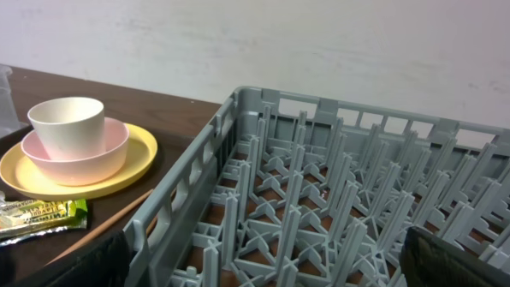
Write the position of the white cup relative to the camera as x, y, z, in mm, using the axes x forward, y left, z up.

(337, 247, 45)

